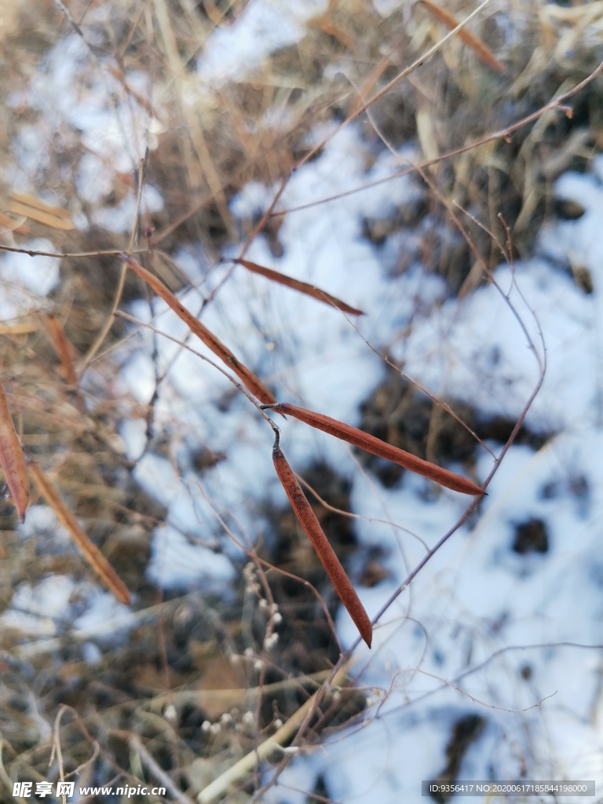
- the depth at the dry seed pod at (380, 448) in mm?
= 111
